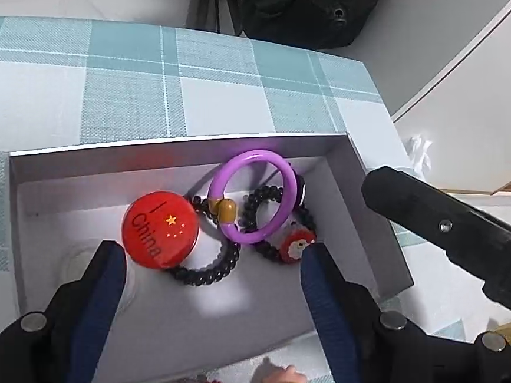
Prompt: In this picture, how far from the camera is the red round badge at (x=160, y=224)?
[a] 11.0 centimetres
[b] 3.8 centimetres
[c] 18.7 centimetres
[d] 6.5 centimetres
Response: c

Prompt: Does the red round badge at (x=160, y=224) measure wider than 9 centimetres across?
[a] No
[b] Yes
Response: a

